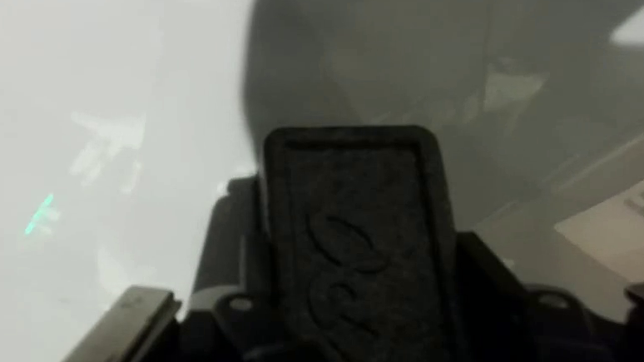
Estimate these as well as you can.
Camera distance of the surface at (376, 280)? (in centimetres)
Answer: 15cm.
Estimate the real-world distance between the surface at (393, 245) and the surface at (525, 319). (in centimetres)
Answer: 4cm.
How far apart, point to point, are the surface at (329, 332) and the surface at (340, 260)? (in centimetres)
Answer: 2cm.
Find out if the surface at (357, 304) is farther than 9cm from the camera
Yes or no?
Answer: Yes.
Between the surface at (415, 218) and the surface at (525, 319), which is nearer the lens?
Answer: The surface at (525, 319).
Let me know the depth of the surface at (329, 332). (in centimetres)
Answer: 14cm.
